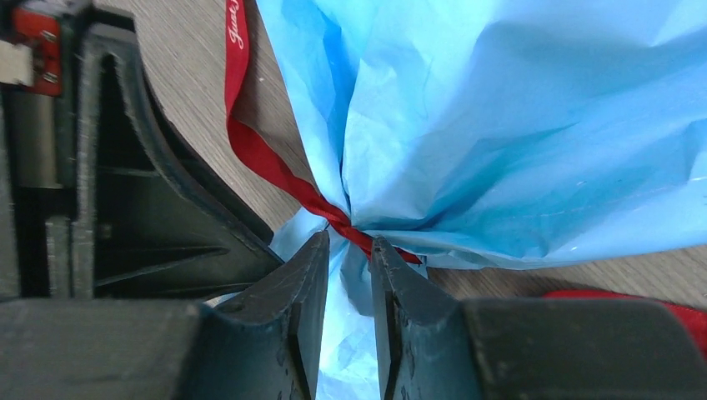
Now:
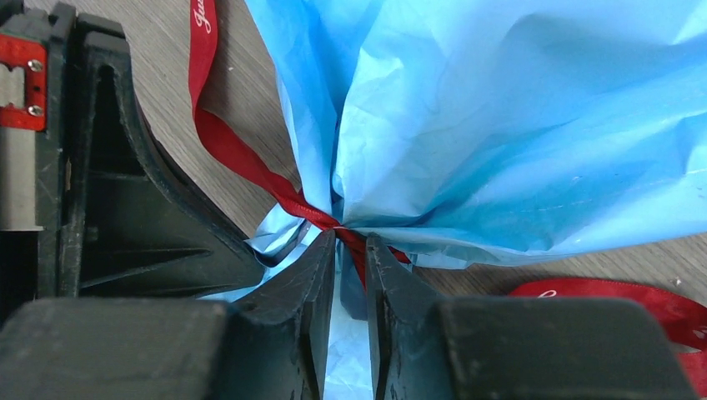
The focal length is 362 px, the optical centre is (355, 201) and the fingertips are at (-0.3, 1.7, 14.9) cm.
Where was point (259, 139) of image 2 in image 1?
[287, 145]
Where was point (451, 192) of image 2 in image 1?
[454, 195]
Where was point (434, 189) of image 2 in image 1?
[433, 193]
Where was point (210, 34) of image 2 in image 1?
[243, 49]
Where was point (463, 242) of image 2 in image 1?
[460, 246]
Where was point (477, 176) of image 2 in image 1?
[479, 180]
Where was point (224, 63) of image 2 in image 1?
[255, 74]
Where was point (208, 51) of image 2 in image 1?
[241, 64]
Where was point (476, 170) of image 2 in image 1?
[477, 174]
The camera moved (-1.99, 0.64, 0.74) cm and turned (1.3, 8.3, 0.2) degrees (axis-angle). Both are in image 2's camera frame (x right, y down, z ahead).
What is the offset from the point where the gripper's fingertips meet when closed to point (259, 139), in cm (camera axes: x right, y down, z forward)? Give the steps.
Match in image 1: (287, 145)
Lens distortion: small
Corrected for the turn = (287, 145) rotated by (-1.3, -8.3, -0.2) degrees = (231, 152)
Parallax in x = 231 - 259 = -28 px
Pixels from centre = 231 - 355 = -124 px
Depth = (focal length * move right - pixels from centre * move ahead) / parallax = (362 * (-1.99) - (-124) * 0.74) / (-28) = (-720.38 - (-91.76)) / (-28) = -628.62 / (-28) = 22.5 cm
Right of the camera = (x - centre x) * depth / focal length = (259 - 355) * 22.5 / 362 = -6.0 cm
Down from the camera = (y - centre y) * depth / focal length = (139 - 201) * 22.5 / 362 = -3.9 cm
From the fingertips = (right, down, depth) - fingertips = (-6.0, -3.9, 22.5) - (-0.3, 1.7, 14.9) = (-5.7, -5.6, 7.6) cm
Between the fingers? no
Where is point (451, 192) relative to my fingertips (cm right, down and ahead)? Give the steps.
Match in image 1: (454, 195)
Lens distortion: small
Corrected for the turn = (454, 195) rotated by (-1.3, -8.3, -0.2) degrees = (399, 203)
Parallax in x = 399 - 451 = -52 px
Pixels from centre = 399 - 355 = 44 px
Depth = (focal length * move right - pixels from centre * move ahead) / parallax = (362 * (-1.99) - 44 * 0.74) / (-52) = (-720.38 - 32.56) / (-52) = -752.94 / (-52) = 14.5 cm
Right of the camera = (x - centre x) * depth / focal length = (451 - 355) * 14.5 / 362 = 3.8 cm
Down from the camera = (y - centre y) * depth / focal length = (192 - 201) * 14.5 / 362 = -0.4 cm
From the fingertips = (right, down, depth) - fingertips = (3.8, -0.4, 14.5) - (-0.3, 1.7, 14.9) = (4.1, -2.1, -0.4) cm
Between the fingers? maybe
